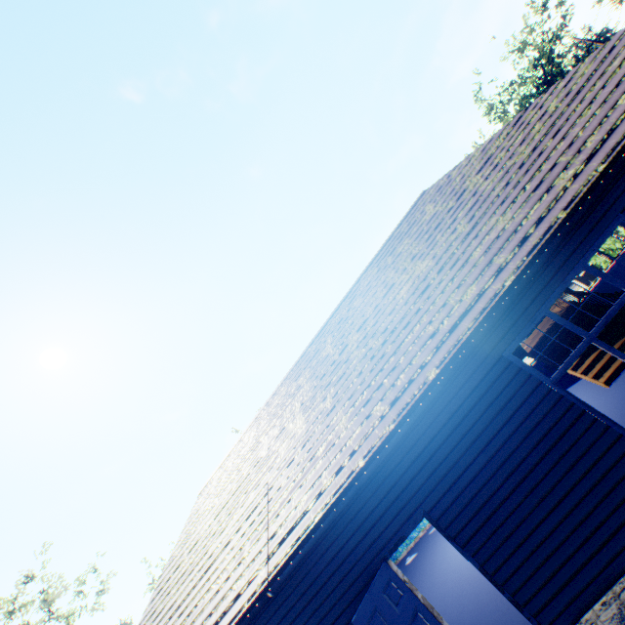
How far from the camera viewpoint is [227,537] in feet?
28.2

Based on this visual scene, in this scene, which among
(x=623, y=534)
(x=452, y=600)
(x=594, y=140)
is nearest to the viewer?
(x=623, y=534)

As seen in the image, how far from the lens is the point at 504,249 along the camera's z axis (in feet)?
19.3

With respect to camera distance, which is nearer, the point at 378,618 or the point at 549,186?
the point at 378,618

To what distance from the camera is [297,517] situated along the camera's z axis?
645 centimetres

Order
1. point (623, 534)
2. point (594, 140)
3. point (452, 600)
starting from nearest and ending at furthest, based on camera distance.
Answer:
point (623, 534) → point (594, 140) → point (452, 600)

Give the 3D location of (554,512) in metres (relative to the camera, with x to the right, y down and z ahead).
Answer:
(3.67, 3.03, 4.74)

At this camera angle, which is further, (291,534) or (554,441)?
(291,534)

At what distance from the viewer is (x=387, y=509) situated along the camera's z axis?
5.66 m

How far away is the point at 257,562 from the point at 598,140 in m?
10.5

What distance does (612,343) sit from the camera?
925cm

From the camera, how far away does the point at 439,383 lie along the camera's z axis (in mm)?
5262

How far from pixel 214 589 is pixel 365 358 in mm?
6665

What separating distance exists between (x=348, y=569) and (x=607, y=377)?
853cm

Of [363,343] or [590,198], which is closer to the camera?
[590,198]

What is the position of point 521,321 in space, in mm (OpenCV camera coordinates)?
(3566, 158, 5320)

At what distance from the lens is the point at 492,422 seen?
5246 millimetres

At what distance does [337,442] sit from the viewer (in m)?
6.79

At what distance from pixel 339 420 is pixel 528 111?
369 inches

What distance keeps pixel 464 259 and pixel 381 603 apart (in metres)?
6.45

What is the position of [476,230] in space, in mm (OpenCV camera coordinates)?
(3693, -1841, 7055)

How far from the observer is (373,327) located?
336 inches

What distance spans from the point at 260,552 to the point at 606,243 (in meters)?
23.4
